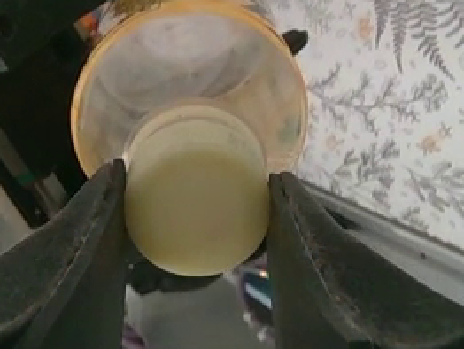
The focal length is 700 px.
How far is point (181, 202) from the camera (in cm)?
13.9
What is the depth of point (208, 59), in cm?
17.8
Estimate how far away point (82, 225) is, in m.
0.106
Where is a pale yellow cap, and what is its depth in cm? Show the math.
Position in the image: (192, 190)
Edges: (192, 103), (201, 276)
Apparent size = √((201 - 192)² + (276 - 103)²) = 173 px
Real size ≈ 3.6 cm
Depth = focal length · real size / apparent size = 700 · 3.6 / 173 = 14.6 cm
